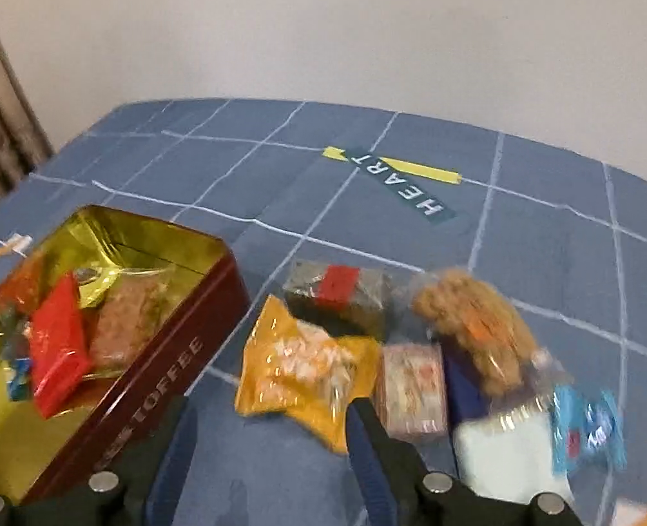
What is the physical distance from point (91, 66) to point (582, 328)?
0.85 m

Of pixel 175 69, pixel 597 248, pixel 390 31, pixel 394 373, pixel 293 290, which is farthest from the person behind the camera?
pixel 175 69

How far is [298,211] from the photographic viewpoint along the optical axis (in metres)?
0.33

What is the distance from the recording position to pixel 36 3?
21.06 inches

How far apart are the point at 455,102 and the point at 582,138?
0.486ft

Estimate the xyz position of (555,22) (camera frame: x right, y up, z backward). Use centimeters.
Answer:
(23.2, 23.5, -28.2)

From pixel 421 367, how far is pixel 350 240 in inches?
5.06

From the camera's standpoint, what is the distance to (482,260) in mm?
266

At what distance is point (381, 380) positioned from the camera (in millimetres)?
187

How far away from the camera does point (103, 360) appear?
0.21m

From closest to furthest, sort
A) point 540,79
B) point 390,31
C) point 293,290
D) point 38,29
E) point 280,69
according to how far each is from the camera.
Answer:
point 293,290 → point 540,79 → point 390,31 → point 280,69 → point 38,29

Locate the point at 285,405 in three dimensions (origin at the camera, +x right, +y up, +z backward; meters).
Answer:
(-0.018, -0.072, -0.190)

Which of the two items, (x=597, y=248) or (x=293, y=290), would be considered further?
(x=597, y=248)

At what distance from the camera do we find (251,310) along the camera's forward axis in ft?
0.84

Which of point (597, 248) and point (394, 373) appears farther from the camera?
point (597, 248)

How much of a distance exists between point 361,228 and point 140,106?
0.53 metres

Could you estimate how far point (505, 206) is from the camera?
1.003 ft

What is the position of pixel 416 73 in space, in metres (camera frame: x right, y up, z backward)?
(0.109, 0.212, -0.400)

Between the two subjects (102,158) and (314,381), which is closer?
(314,381)

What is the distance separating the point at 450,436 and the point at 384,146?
0.29m

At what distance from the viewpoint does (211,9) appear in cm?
44.5

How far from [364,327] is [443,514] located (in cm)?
14.8

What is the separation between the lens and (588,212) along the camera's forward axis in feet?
0.96
